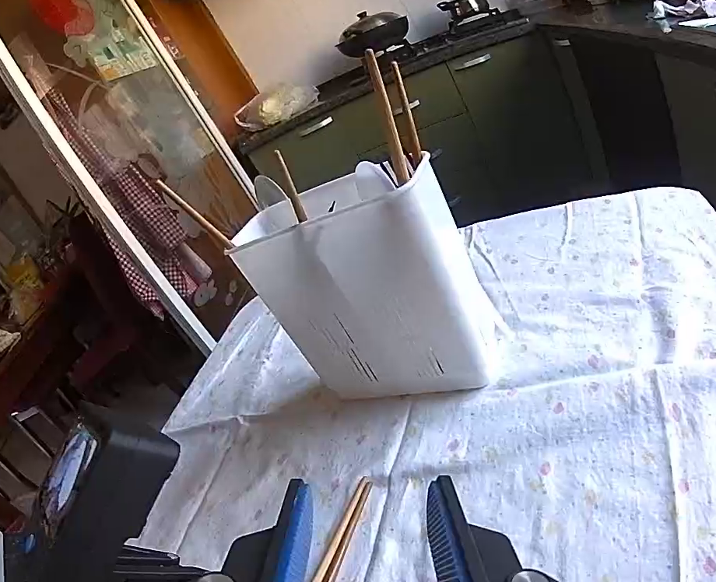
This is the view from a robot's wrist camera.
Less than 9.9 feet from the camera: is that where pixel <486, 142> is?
Yes
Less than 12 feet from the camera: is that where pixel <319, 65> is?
Yes
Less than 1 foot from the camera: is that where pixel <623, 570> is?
Yes
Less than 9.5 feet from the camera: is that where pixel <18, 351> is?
Yes
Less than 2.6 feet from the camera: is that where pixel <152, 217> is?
No
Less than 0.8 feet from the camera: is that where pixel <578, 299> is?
No
